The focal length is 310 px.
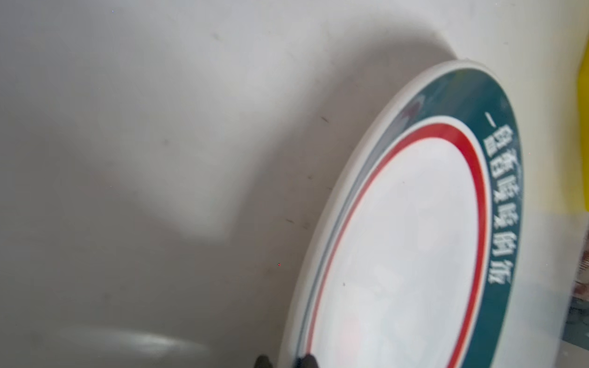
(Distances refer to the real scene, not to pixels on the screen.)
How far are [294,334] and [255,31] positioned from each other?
0.073 meters

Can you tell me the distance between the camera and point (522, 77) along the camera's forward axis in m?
0.236

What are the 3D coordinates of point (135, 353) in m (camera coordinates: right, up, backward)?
(-0.038, -0.037, -0.072)

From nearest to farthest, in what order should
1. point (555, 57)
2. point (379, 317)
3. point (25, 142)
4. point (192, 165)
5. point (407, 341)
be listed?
point (25, 142), point (192, 165), point (379, 317), point (407, 341), point (555, 57)

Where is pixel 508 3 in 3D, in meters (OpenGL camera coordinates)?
(0.127, 0.101, -0.196)

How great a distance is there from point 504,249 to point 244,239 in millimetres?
190

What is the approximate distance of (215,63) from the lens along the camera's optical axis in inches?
2.84

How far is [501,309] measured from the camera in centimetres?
21.6

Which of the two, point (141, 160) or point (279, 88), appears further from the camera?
point (279, 88)

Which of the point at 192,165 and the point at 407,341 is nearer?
the point at 192,165

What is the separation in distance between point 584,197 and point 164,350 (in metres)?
0.696

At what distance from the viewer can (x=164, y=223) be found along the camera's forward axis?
0.231ft

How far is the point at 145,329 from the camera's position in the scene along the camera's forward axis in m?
0.073

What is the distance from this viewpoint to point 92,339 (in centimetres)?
6.5

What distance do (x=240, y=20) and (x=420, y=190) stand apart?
100 millimetres

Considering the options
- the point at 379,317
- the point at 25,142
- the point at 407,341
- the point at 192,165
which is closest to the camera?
the point at 25,142

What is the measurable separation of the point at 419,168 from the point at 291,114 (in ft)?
0.229

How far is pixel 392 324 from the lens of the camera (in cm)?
14.2

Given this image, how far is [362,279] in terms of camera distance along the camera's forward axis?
0.122m

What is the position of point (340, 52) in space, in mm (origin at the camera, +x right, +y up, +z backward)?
(14, 39, -101)

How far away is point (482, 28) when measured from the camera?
177 mm

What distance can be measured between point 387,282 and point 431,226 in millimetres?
38
